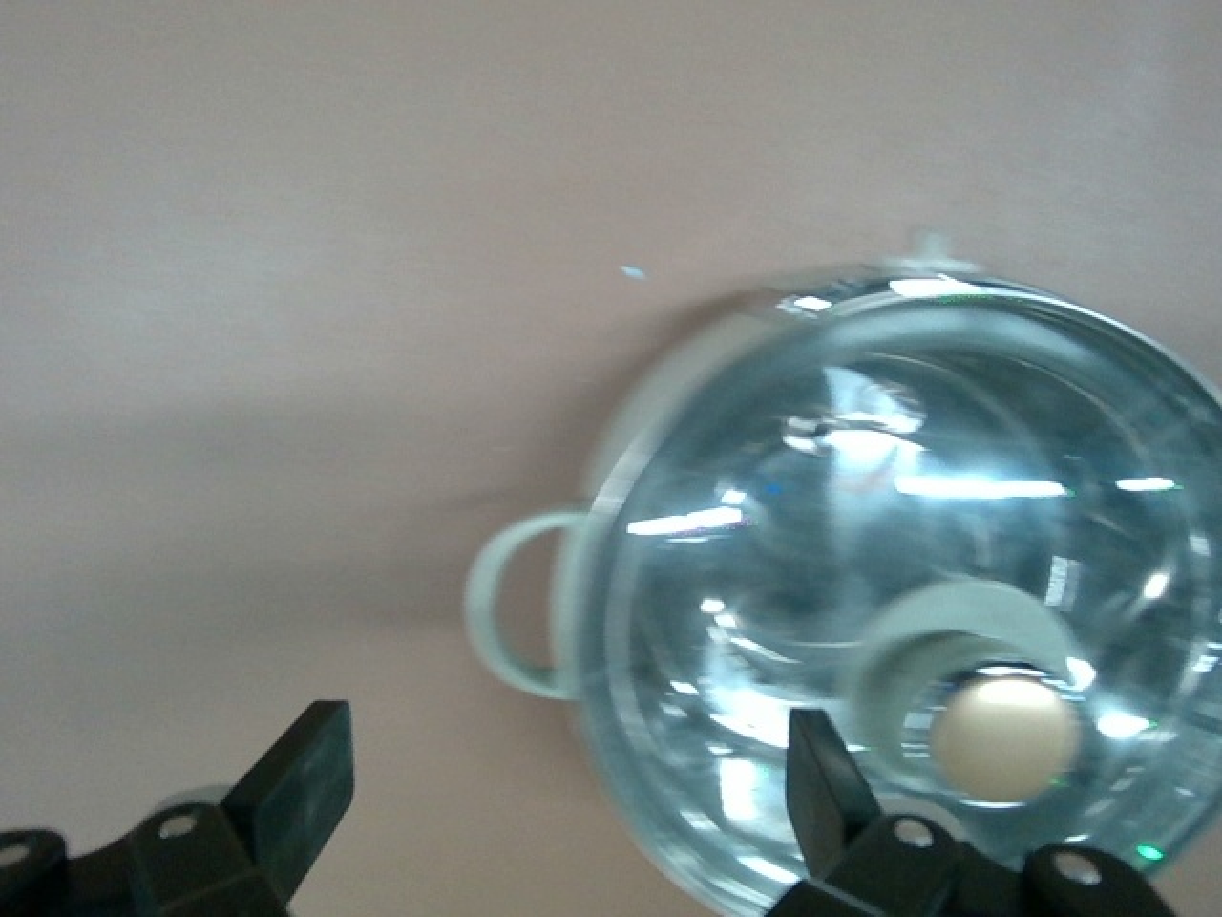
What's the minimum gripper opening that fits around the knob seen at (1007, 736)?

36 millimetres

